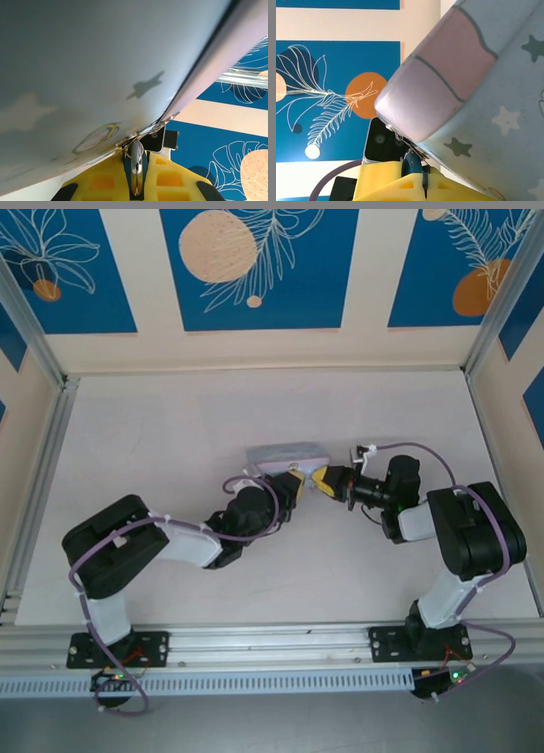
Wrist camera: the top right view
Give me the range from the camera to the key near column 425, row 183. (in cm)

7.9 cm

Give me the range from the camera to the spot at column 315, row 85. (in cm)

79.4 cm

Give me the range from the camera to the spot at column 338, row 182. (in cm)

18.2 cm

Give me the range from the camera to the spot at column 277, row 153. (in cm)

80.1 cm

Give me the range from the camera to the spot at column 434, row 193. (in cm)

7.3 cm

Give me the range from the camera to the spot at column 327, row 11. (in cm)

78.4 cm

